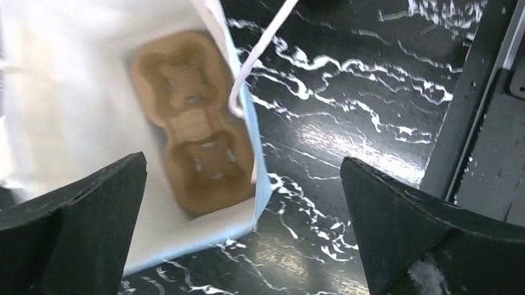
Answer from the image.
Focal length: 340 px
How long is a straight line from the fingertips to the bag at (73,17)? It measures 21.7 centimeters.
